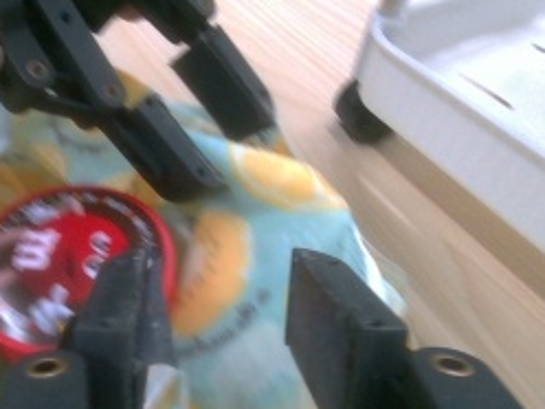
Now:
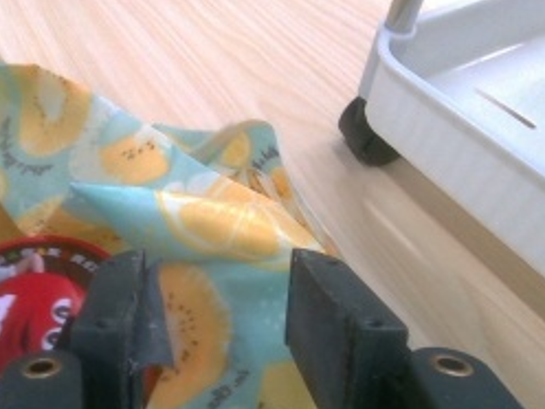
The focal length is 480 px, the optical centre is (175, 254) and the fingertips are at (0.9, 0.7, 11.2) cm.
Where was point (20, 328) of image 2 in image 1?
[64, 258]
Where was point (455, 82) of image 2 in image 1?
[442, 65]
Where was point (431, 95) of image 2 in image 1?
[427, 76]
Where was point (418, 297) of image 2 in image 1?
[409, 261]
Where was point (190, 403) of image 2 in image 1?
[215, 321]
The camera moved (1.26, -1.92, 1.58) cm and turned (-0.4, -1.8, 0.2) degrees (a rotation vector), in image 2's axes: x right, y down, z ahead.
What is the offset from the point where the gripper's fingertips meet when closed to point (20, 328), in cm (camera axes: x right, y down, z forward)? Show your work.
Match in image 1: (64, 258)
Lens distortion: small
Without the rotation = (64, 258) rotated by (0.4, 1.8, -0.2) degrees = (80, 255)
Parallax in y = 255 - 328 = -73 px
Pixels from centre = 255 - 254 = 1 px
Depth = (focal length * move down - pixels from centre * move ahead) / parallax = (480 * (-1.92) - 1 * 1.58) / (-73) = (-921.6 - 1.58) / (-73) = -923.18 / (-73) = 12.6 cm
Right of the camera = (x - centre x) * depth / focal length = (20 - 175) * 12.6 / 480 = -4.1 cm
Down from the camera = (y - centre y) * depth / focal length = (328 - 254) * 12.6 / 480 = 1.9 cm
From the fingertips = (right, down, depth) - fingertips = (-4.1, 1.9, 12.6) - (0.9, 0.7, 11.2) = (-5.0, 1.2, 1.4) cm
Between the fingers? maybe
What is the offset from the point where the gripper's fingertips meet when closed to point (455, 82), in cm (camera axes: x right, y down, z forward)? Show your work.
Match in image 1: (442, 65)
Lens distortion: small
Without the rotation = (442, 65) rotated by (0.4, 1.8, -0.2) degrees = (462, 57)
Parallax in y = 57 - 82 = -25 px
Pixels from centre = 57 - 254 = -197 px
Depth = (focal length * move down - pixels from centre * move ahead) / parallax = (480 * (-1.92) - (-197) * 1.58) / (-25) = (-921.6 - (-311.26)) / (-25) = -610.34 / (-25) = 24.4 cm
Right of the camera ≈ 14.4 cm
Down from the camera ≈ -8.9 cm
From the fingertips = (right, down, depth) - fingertips = (14.4, -8.9, 24.4) - (0.9, 0.7, 11.2) = (13.5, -9.6, 13.2) cm
Between the fingers? no
